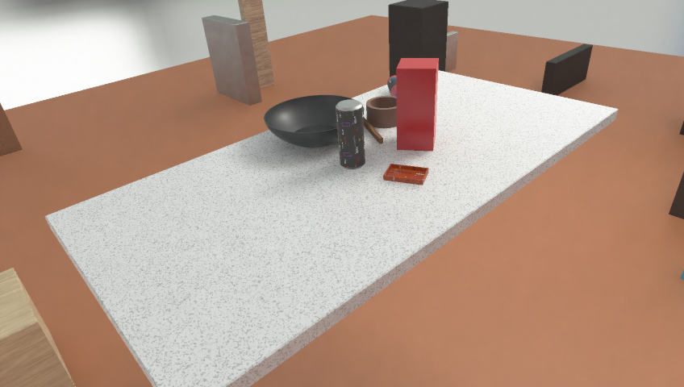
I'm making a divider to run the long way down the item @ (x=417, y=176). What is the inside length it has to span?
73 millimeters.

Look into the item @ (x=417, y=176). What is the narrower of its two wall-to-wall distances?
46 millimeters.

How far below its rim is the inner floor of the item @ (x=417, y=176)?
8 millimeters.

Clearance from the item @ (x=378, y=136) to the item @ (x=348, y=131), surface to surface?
83 millimeters.

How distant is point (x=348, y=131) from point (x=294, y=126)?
275 millimeters.

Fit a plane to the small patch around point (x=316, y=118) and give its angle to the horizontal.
37 degrees.

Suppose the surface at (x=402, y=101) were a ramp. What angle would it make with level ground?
90 degrees.

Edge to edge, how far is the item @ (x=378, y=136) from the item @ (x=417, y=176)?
117 millimeters.

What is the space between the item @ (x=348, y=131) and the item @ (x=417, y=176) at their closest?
55 millimeters.

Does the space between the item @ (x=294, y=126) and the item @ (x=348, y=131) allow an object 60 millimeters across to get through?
No.

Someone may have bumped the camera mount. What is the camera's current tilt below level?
31 degrees.

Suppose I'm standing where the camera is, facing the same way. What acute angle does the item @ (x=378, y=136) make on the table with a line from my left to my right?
74 degrees.

